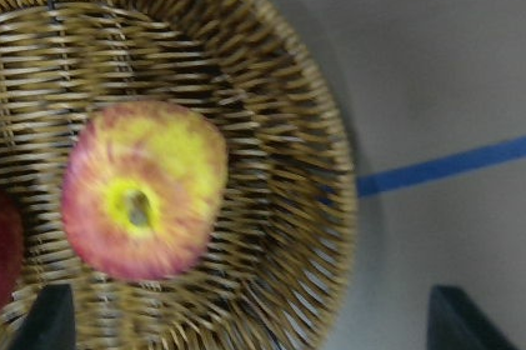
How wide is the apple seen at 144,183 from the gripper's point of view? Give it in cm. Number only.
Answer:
6.0
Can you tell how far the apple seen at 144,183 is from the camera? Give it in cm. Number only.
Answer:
21.3
